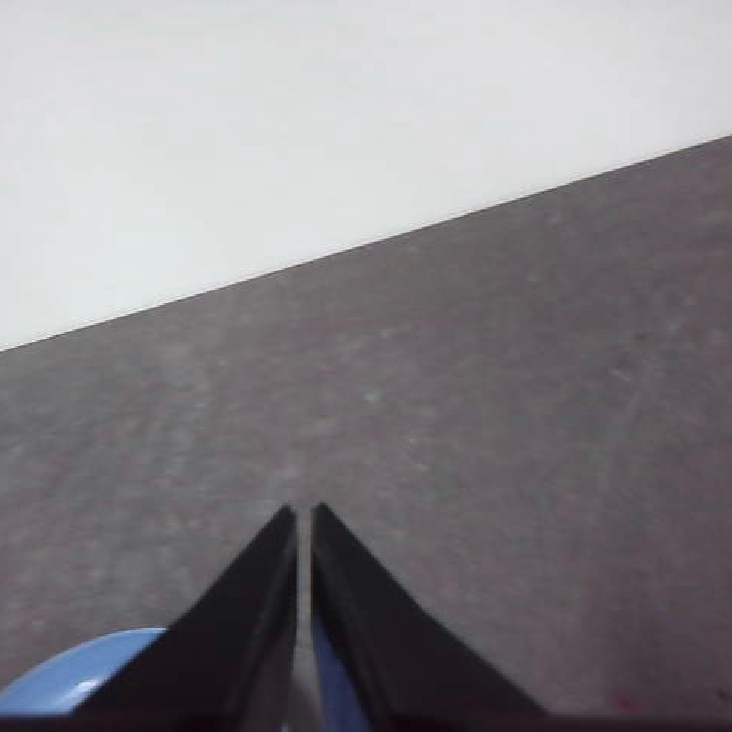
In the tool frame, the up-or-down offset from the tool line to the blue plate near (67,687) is 8.6 in down.
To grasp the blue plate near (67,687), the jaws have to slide left.
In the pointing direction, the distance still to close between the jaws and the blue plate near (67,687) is 6.9 in.
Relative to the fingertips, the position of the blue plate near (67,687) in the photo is lower.
